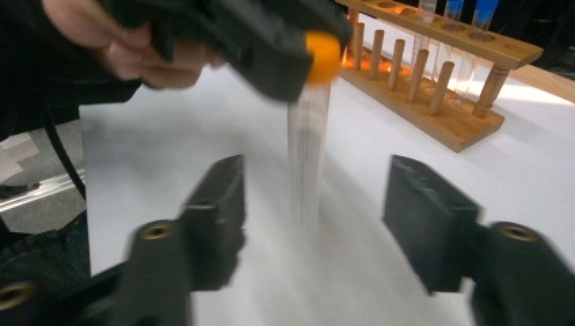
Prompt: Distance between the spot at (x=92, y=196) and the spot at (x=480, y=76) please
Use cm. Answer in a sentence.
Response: As the crow flies, the spot at (x=92, y=196) to the spot at (x=480, y=76) is 46.8cm.

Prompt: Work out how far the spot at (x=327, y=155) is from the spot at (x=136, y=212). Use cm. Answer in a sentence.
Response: From the spot at (x=327, y=155) to the spot at (x=136, y=212) it is 18.1cm.

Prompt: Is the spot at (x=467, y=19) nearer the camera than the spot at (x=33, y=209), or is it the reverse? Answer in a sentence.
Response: Checking the spot at (x=467, y=19) against the spot at (x=33, y=209), the one with less depth is the spot at (x=33, y=209).

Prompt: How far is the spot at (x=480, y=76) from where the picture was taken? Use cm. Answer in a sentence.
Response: Along the camera's viewing axis, the spot at (x=480, y=76) is 38.1cm out.

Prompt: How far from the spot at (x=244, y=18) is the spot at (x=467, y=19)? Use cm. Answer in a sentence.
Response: The distance from the spot at (x=467, y=19) to the spot at (x=244, y=18) is 156.9cm.

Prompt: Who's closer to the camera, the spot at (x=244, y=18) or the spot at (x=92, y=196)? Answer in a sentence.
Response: Comparing the spot at (x=244, y=18) and the spot at (x=92, y=196), the smaller distance from the camera belongs to the spot at (x=244, y=18).

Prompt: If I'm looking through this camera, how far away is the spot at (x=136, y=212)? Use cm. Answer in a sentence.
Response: From where the picture was taken, the spot at (x=136, y=212) is about 25.4cm away.

